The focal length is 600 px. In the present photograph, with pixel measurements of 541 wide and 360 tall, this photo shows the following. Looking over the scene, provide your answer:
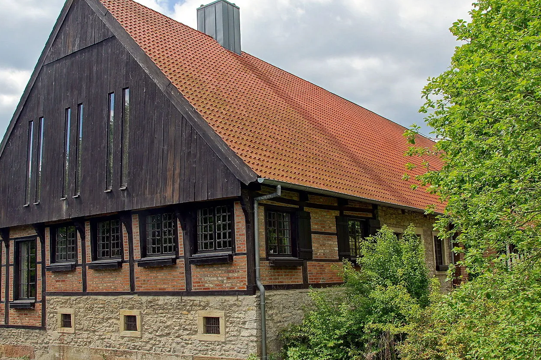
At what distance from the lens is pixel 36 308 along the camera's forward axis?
47.0ft

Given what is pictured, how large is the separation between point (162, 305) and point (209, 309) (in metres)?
1.26

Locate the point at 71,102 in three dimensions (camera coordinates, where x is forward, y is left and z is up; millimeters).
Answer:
(13831, 4680, 1812)

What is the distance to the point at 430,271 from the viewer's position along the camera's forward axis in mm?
16137

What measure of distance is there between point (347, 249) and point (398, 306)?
3.21 metres

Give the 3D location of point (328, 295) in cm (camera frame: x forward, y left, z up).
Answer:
(1152, -109, -219)

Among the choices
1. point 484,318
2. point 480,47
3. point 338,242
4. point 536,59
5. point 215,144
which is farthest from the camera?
point 338,242

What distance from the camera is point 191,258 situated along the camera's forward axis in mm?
10874

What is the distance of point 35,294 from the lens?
1474cm

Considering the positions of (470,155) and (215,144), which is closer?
(470,155)

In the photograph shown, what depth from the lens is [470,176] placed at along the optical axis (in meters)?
5.94

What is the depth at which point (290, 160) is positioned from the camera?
11.6 m

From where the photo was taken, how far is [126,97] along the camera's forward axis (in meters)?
12.5

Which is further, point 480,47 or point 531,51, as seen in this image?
point 480,47

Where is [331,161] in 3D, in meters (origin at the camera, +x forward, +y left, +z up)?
(13.27, -1.32, 0.40)

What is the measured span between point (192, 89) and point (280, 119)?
257cm

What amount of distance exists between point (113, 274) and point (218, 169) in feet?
12.6

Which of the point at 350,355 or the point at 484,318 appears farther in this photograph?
the point at 350,355

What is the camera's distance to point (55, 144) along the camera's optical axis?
46.0 ft

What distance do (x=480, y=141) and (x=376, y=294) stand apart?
4.21m

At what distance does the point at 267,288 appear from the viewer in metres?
10.4

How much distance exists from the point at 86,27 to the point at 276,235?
6871 millimetres

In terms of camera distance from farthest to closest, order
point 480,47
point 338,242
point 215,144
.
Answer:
point 338,242 → point 215,144 → point 480,47
